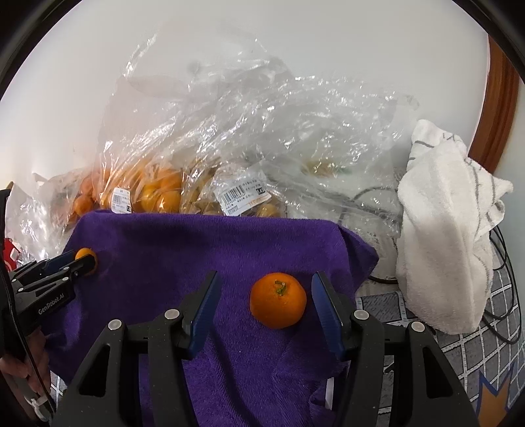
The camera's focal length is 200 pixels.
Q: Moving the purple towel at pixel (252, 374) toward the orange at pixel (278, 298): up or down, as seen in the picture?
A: up
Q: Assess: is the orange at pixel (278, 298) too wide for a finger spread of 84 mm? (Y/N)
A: N.
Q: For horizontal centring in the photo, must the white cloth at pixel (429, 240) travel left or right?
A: left
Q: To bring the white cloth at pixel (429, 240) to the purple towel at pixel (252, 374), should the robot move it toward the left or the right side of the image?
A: left
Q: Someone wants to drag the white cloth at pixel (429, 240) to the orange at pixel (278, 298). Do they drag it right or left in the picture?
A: left
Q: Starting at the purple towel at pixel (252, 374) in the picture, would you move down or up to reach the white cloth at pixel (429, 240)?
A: up
